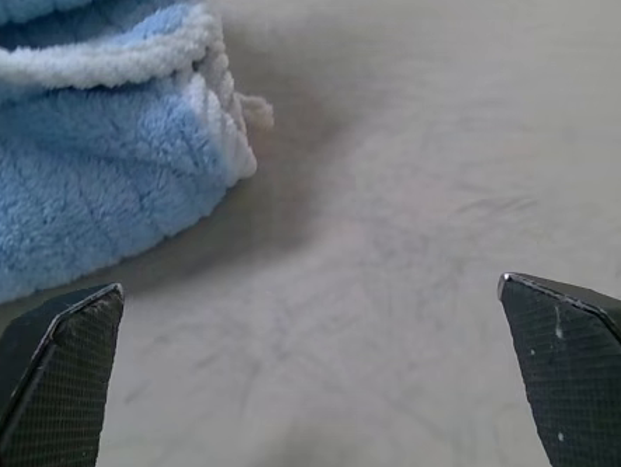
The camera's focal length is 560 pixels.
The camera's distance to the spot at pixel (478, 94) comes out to 22.3 cm.
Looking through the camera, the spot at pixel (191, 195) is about 15.6 cm away.
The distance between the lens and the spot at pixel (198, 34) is 14.9 cm.
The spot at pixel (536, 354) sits 9.1 cm from the camera.
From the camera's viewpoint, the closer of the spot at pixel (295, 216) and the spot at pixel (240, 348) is the spot at pixel (240, 348).
